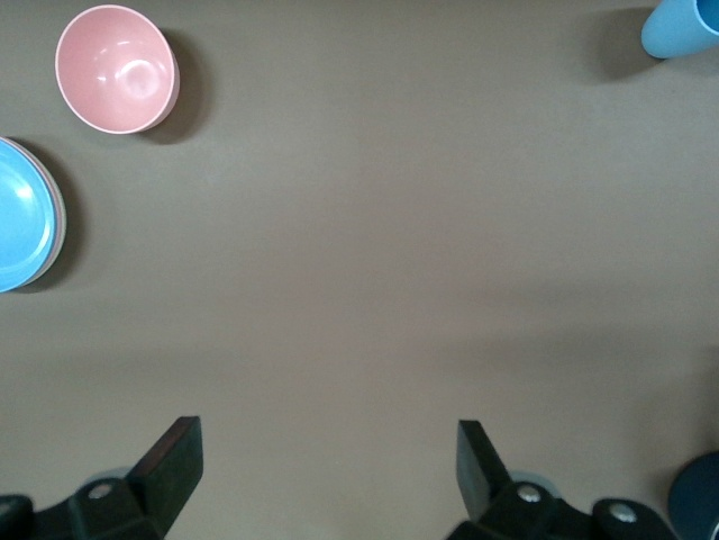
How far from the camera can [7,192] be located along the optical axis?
21.72 inches

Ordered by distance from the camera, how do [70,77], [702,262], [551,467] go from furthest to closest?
[551,467]
[702,262]
[70,77]

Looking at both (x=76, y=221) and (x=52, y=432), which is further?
(x=52, y=432)

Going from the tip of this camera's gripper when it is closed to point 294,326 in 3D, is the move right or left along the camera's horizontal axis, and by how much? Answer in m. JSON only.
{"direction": "left", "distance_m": 0.078}

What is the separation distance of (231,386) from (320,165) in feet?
1.051

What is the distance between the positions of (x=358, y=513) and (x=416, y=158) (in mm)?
499

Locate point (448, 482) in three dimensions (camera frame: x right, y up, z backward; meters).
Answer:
(0.121, -0.294, -0.605)

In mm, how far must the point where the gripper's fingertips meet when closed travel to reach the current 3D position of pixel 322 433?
470

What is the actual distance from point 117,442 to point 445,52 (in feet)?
2.249

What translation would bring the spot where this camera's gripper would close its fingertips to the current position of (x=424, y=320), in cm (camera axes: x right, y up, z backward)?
(9.1, -0.3, -40.2)

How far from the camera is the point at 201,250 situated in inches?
22.25

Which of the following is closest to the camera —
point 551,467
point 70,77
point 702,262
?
point 70,77

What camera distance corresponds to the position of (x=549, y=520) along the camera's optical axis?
0.315 ft

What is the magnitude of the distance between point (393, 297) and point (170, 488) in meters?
0.449

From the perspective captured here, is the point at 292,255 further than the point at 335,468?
No

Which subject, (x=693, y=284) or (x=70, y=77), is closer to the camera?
(x=70, y=77)

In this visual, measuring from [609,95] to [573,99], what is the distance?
4.2 cm

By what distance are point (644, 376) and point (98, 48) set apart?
2.586 feet

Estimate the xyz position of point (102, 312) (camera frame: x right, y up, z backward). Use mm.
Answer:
(-353, -55, -587)

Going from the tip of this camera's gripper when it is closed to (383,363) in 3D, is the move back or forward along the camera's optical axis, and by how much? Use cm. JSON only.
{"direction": "forward", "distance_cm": 41.5}

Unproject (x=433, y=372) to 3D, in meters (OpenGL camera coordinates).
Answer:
(0.094, -0.134, -0.578)

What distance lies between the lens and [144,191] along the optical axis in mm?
556

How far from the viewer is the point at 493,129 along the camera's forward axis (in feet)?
1.718

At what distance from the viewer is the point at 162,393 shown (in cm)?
60.3

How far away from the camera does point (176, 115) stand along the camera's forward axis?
1.766 feet

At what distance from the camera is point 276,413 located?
1.966ft

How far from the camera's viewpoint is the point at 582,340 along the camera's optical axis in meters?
0.563
